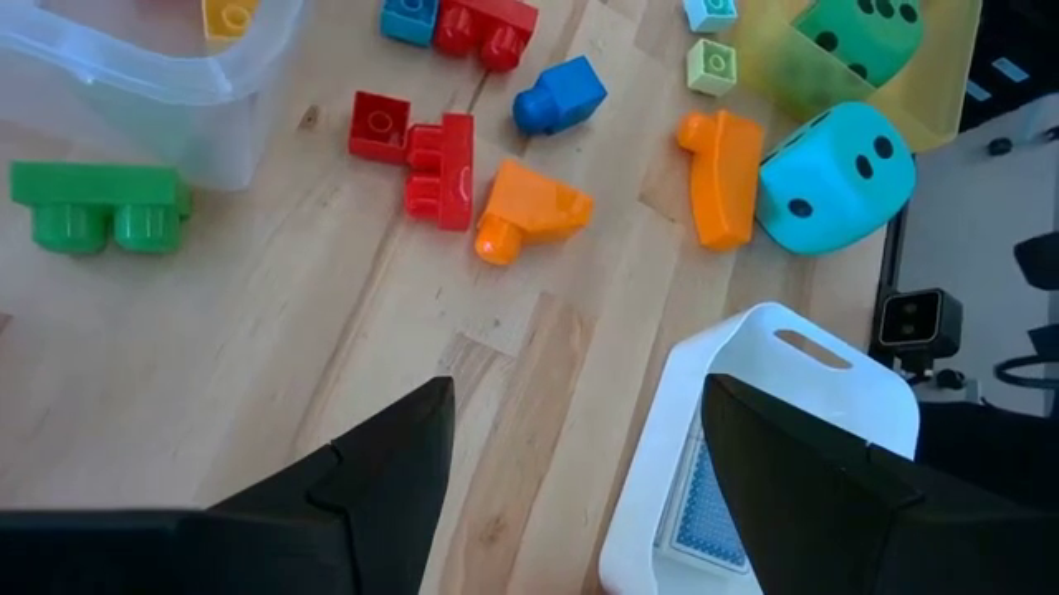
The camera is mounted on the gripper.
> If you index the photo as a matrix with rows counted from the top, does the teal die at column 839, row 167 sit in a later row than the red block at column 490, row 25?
yes
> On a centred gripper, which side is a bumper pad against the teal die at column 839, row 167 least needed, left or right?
left
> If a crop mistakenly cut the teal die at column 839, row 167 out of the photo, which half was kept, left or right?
left
